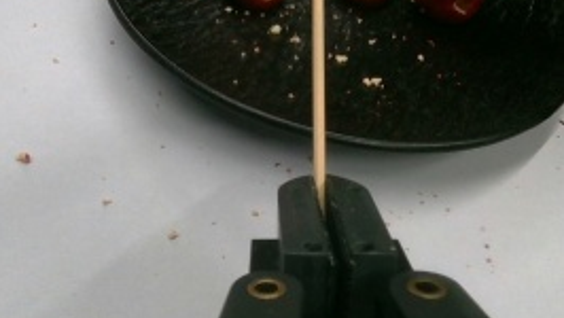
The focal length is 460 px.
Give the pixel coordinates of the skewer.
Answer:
(316, 62)

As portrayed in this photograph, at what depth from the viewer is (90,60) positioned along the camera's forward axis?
18.0 centimetres

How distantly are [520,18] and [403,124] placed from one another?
10.5 centimetres

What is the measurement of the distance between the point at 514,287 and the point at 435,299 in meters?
0.099

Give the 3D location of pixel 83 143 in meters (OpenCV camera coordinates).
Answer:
(-0.067, -0.005, 0.155)

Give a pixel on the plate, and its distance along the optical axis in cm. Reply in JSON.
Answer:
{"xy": [459, 71], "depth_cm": 19.3}

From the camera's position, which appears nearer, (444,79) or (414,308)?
(414,308)

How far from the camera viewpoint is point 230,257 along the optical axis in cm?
13.7

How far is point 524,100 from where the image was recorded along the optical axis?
0.174m

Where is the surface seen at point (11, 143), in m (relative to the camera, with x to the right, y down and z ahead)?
(-0.090, -0.005, 0.151)

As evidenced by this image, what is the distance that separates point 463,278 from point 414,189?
0.035m

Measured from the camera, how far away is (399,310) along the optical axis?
0.063 meters

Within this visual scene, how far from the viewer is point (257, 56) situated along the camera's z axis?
0.178 meters

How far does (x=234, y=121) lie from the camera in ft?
0.563

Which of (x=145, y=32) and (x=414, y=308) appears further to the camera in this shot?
(x=145, y=32)

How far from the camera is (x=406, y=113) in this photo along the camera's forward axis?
0.542 ft

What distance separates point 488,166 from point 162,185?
0.122 meters

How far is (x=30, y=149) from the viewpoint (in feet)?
0.493
